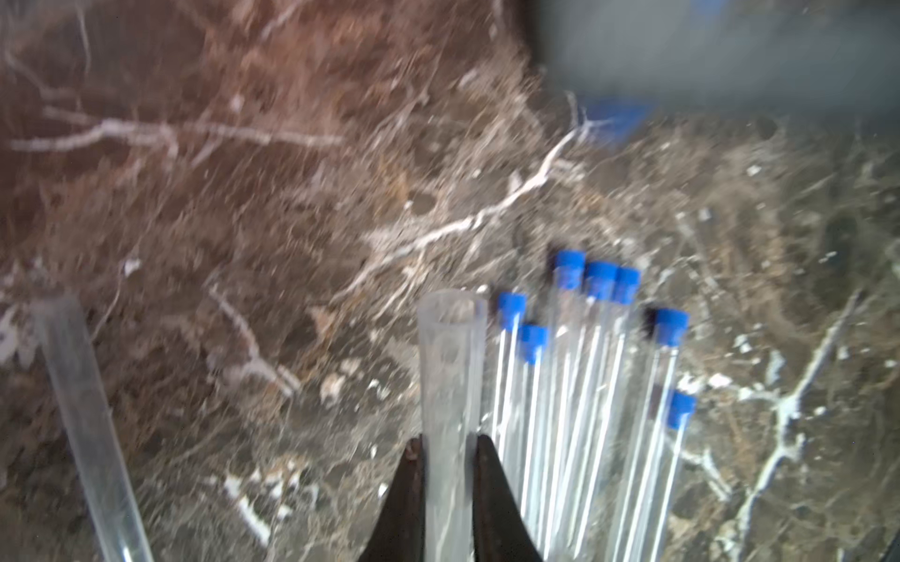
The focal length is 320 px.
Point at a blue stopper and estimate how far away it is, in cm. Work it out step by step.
Position in the image: (673, 319)
Endpoints: (668, 346), (674, 309)
Size in the image = sqrt((674 - 668)^2 + (346 - 309)^2) = 37 px
True size ≈ 2.1 cm
Distance from the camera = focal length * true size / size in the image = 320 * 2.1 / 37 = 18.2 cm
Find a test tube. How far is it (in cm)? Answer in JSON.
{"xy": [648, 430], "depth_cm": 19.5}
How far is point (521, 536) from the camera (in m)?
0.06
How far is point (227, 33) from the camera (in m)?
0.19
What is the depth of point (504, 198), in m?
0.20
